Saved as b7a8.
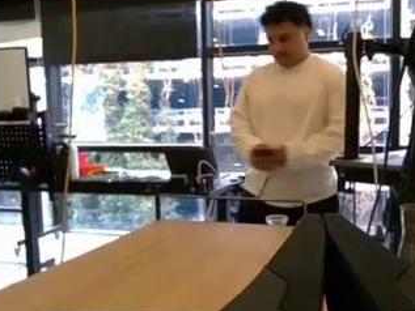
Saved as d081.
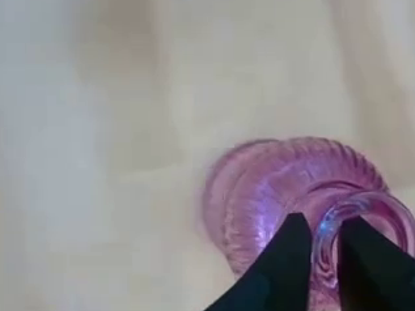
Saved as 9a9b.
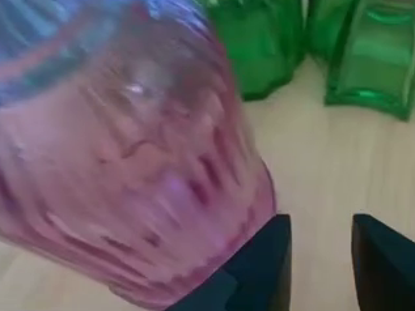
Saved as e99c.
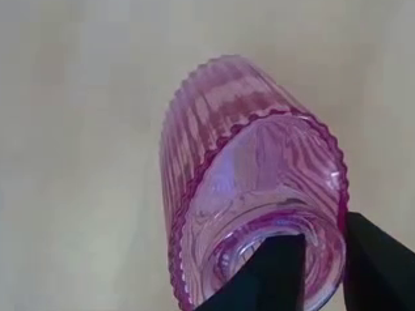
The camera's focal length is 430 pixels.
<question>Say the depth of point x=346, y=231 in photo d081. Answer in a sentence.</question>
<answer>Along the camera's viewing axis, point x=346, y=231 in photo d081 is 3.5 inches out.</answer>
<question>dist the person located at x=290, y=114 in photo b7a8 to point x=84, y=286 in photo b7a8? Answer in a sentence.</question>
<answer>Measured in 3D, the distance from the person located at x=290, y=114 in photo b7a8 to point x=84, y=286 in photo b7a8 is 44.2 inches.</answer>
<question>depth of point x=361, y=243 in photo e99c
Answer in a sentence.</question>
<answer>Measured from the camera, point x=361, y=243 in photo e99c is 3.2 inches away.</answer>
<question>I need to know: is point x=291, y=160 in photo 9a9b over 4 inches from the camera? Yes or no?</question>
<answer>Yes</answer>
